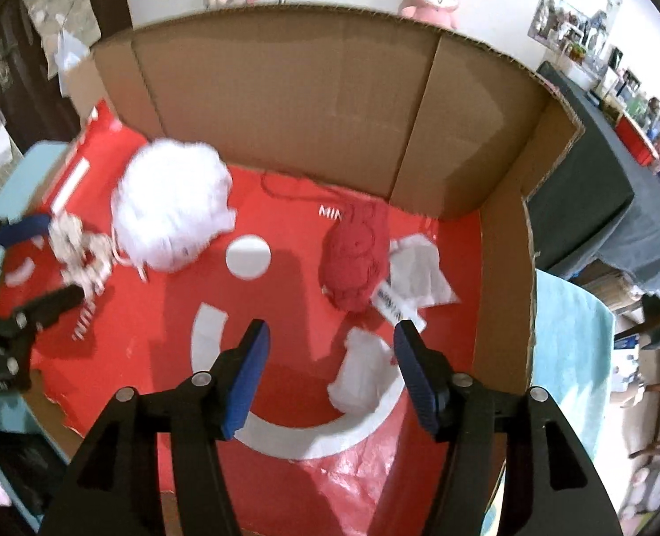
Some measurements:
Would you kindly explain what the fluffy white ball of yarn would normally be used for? Yarn is normally used for knitting, crocheting or other crafts.
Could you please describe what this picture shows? Black gripper fingers reach over an open cardboard box lined with shiny red plastic, which holds white and red yarn, a small bundle of cream cord and crumpled white pieces.
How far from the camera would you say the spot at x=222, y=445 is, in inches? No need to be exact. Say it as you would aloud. Five inches.
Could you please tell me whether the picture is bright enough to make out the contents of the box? Yes, the scene is well lit and the contents of the box are easy to see.
